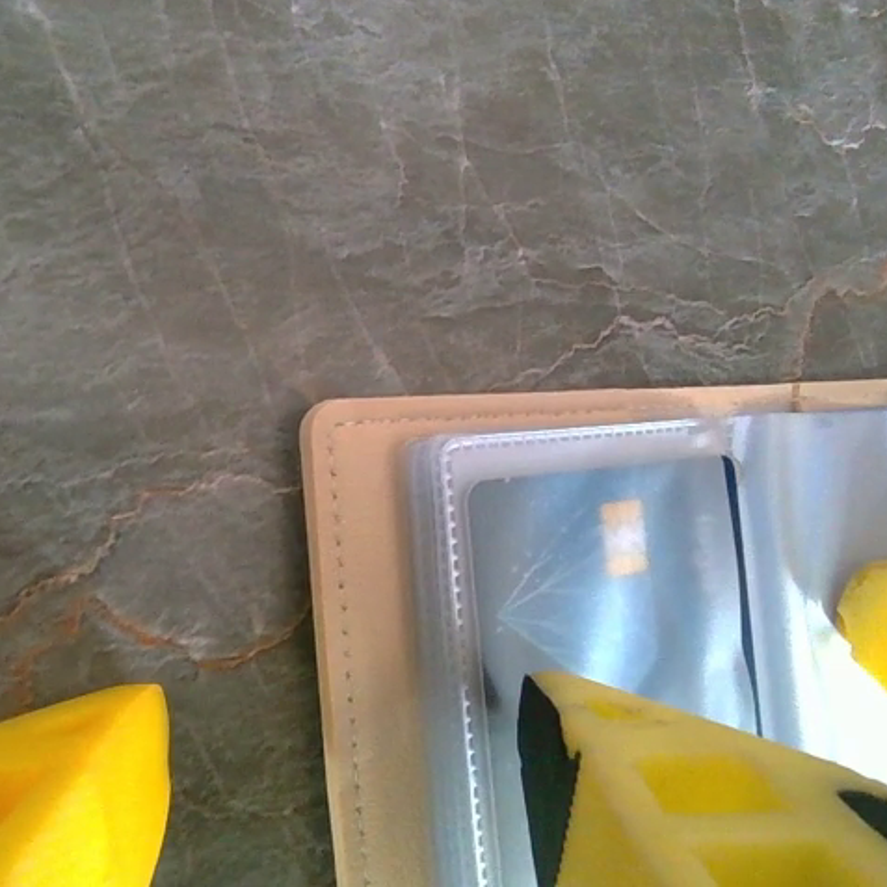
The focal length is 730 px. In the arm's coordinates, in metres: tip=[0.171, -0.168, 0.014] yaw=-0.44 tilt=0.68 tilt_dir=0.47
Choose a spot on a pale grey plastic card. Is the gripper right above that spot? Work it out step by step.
Pale grey plastic card: at (579, 551)
Where the gripper would land: (329, 698)
Gap right in the image ≈ 0.040 m
Gap up in the image ≈ 0.018 m
Image right, in the arm's axes = (cos(yaw), sin(yaw)) = (cos(-0.44), sin(-0.44)) = (0.905, -0.426)
Image up, in the arm's axes = (-sin(yaw), cos(yaw)) = (0.426, 0.905)
Move = gap right × image right + gap up × image up = 0.040 × (0.905, -0.426) + 0.018 × (0.426, 0.905) = (0.044, -0.001) m
Goal = tip + move = (0.171, -0.168) + (0.044, -0.001) = (0.215, -0.169) m
Distance to move = √(0.044² + (-0.001)²) = 0.044 m
Lined up (within 0.02 m)? 0.044 ≥ 0.02, so no
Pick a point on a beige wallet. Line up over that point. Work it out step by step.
Beige wallet: at (356, 439)
Where the gripper would land: (329, 698)
Gap right in the image ≈ 0.004 m
Gap up in the image ≈ 0.036 m
Image right, in the arm's axes = (cos(yaw), sin(yaw)) = (cos(-0.44), sin(-0.44)) = (0.905, -0.426)
Image up, in the arm's axes = (-sin(yaw), cos(yaw)) = (0.426, 0.905)
Move = gap right × image right + gap up × image up = 0.004 × (0.905, -0.426) + 0.036 × (0.426, 0.905) = (0.019, 0.031) m
Goal = tip + move = (0.171, -0.168) + (0.019, 0.031) = (0.190, -0.137) m
Distance to move = √(0.019² + 0.031²) = 0.036 m
Lined up before moving (within 0.02 m)? 0.036 ≥ 0.02, so no
